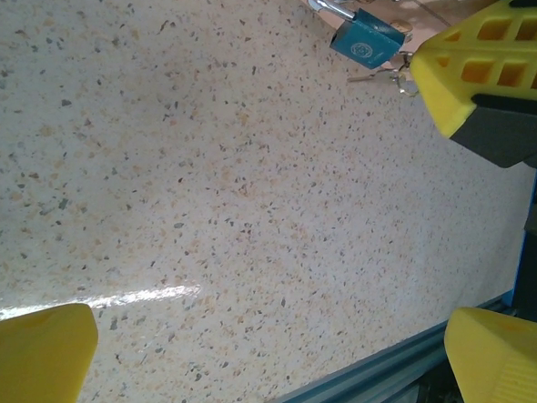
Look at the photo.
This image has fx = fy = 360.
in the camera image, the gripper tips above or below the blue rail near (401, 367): Above.
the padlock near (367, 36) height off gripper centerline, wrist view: Up by 6.4 cm.
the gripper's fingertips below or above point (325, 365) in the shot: Above.
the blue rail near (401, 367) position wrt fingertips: Right by 12.9 cm, then down by 23.4 cm, then forward by 16.3 cm.
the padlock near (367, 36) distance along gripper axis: 10.0 cm.
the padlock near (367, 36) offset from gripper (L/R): Right by 4.1 cm.
